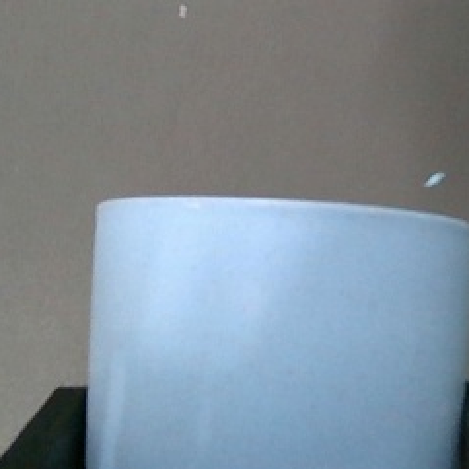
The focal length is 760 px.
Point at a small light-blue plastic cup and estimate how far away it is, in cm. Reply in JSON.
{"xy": [277, 341], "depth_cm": 12.0}
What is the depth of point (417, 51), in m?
0.380
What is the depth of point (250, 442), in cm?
12.0
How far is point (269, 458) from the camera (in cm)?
11.9
